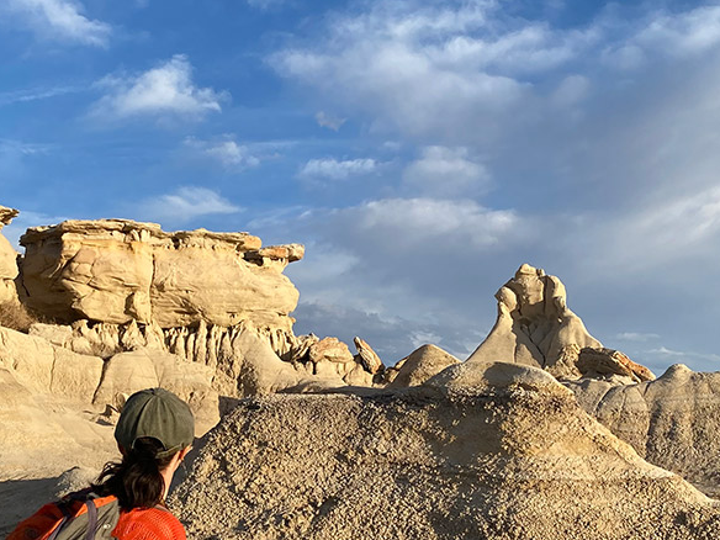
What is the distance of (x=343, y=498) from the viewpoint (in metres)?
5.64

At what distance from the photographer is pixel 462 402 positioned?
6.06 metres

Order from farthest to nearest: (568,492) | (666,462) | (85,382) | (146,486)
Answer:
(85,382)
(666,462)
(568,492)
(146,486)

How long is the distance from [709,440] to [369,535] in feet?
38.7

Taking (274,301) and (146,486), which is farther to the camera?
(274,301)

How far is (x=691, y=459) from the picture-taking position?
1465 cm

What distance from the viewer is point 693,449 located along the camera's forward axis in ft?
48.9

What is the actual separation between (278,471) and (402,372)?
1733 centimetres

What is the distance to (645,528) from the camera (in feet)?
17.2

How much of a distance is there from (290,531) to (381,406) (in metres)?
1.36

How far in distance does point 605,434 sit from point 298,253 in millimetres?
24874

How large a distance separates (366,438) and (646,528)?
208 centimetres

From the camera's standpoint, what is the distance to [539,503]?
5.32 meters

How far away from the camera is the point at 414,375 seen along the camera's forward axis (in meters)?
22.1

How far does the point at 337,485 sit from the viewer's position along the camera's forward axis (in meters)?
5.79

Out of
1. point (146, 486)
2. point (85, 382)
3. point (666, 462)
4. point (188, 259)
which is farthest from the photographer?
point (188, 259)

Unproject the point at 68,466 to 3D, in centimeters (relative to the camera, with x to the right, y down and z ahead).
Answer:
(-531, 359, 1416)

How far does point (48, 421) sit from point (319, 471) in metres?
11.8

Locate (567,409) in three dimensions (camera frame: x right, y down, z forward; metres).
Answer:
(1.56, 1.06, 5.97)

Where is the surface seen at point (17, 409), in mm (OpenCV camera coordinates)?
(-6718, 2763, 15326)

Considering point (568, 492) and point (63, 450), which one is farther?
point (63, 450)

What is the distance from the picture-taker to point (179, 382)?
77.6 feet

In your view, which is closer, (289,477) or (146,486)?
(146,486)
